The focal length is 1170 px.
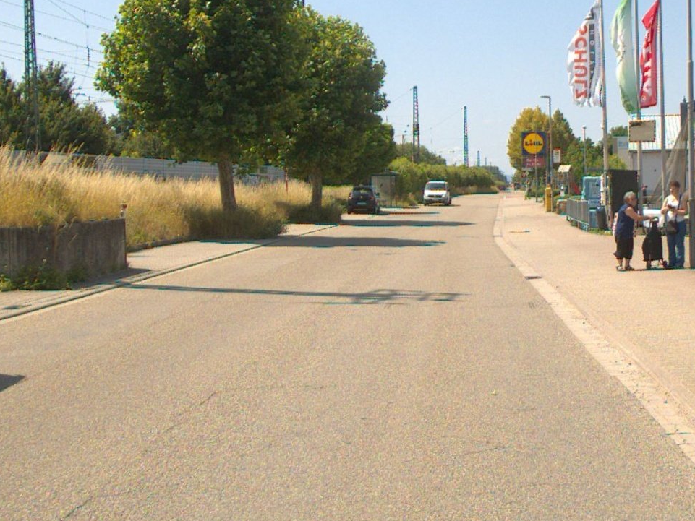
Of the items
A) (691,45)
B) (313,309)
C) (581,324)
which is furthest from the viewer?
(691,45)

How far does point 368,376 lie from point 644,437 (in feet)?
9.86

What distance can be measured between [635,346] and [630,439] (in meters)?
4.23

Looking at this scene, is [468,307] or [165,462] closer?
[165,462]

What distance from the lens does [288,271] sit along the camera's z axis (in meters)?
22.9

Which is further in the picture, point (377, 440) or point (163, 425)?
point (163, 425)

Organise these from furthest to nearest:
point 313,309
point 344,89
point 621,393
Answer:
point 344,89 → point 313,309 → point 621,393

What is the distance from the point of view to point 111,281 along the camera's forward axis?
1978 centimetres

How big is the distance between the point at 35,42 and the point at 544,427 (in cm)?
6604

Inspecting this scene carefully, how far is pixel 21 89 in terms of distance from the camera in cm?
7838

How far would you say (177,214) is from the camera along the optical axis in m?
35.3

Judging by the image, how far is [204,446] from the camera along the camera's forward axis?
7214 mm

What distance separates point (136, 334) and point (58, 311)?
3106 mm

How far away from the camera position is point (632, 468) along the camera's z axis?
6441 mm

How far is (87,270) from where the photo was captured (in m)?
19.8

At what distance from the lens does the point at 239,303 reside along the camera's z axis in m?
16.5

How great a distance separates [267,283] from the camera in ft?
65.8

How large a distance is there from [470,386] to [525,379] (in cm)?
68

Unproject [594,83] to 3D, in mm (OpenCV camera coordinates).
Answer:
(8425, -5771, 39237)

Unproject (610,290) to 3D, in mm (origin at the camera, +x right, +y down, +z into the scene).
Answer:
(3989, 441, 17558)

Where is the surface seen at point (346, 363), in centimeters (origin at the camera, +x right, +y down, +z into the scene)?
(0, 88, 1067)

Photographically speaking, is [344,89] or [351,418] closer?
[351,418]

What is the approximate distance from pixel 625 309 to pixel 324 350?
4924 mm
